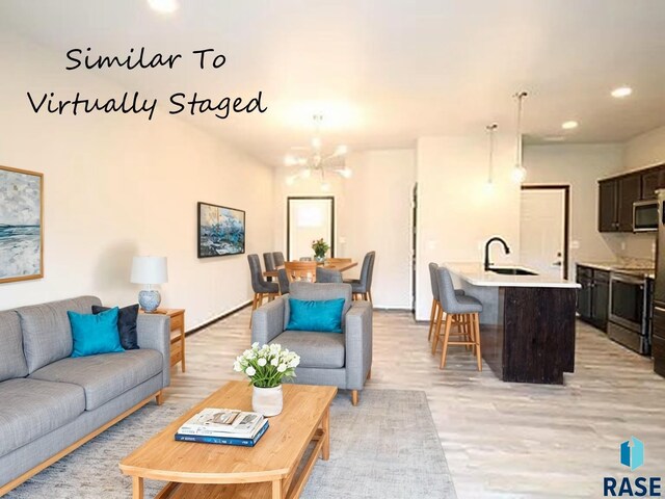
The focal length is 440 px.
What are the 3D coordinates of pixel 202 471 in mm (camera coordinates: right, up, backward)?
(-502, -854, -1701)

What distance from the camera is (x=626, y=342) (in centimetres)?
507

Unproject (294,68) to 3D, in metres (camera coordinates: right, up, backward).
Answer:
(-0.32, 1.52, -3.70)

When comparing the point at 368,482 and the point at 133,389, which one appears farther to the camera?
the point at 133,389

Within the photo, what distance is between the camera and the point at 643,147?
6156 mm

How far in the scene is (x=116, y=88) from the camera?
4137mm

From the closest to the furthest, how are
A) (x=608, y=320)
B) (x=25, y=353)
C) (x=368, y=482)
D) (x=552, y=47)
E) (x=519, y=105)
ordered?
1. (x=368, y=482)
2. (x=25, y=353)
3. (x=552, y=47)
4. (x=519, y=105)
5. (x=608, y=320)

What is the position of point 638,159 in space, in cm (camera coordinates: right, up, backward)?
(437, 128, -631)

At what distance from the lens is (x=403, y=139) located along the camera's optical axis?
21.6 ft

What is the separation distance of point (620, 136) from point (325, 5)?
551 cm

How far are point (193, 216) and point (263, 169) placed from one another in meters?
3.00

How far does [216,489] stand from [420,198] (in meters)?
5.07

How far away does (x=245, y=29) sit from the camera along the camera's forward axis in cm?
302

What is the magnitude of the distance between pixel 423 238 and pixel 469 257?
0.71 meters

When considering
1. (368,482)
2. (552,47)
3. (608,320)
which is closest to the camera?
(368,482)

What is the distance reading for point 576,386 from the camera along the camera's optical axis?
12.5 ft

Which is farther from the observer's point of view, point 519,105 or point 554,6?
point 519,105

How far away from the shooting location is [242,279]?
7.61m

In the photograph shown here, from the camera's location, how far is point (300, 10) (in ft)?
9.07

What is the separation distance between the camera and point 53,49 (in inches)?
132

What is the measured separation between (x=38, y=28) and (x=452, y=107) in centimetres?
378

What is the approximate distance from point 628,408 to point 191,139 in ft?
17.3

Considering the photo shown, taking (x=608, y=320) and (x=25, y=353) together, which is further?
(x=608, y=320)
